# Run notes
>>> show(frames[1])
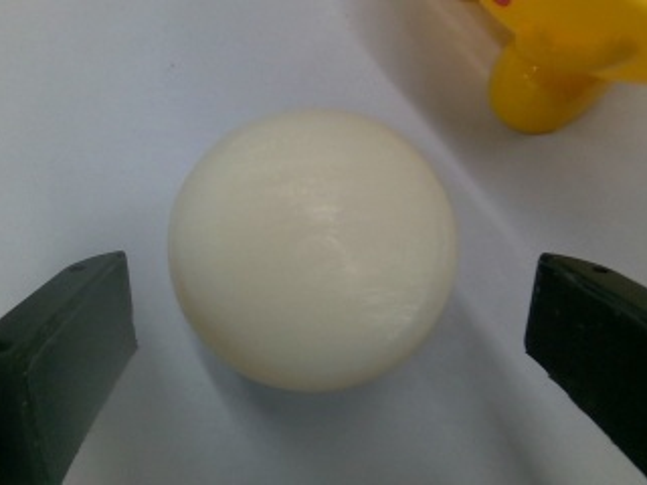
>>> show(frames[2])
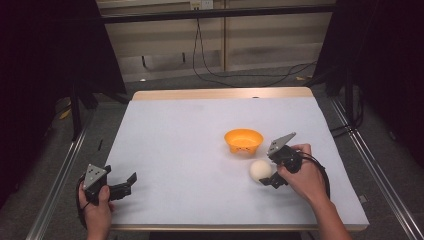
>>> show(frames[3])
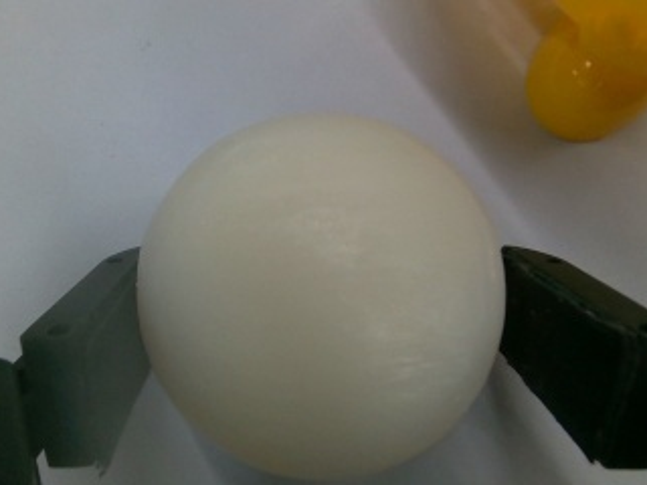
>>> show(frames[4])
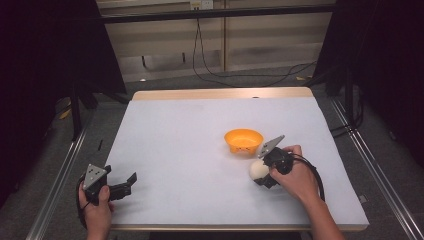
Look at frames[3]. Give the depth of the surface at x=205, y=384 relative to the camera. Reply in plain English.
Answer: 2.5 inches or so.
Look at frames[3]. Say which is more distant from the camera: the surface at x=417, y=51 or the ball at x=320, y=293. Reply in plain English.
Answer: Probably the surface at x=417, y=51.
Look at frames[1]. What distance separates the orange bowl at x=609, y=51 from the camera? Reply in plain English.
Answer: Roughly 3.9 inches from the viewpoint.
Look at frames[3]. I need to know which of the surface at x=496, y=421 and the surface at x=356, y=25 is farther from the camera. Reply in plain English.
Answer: The surface at x=356, y=25 sits farther back.
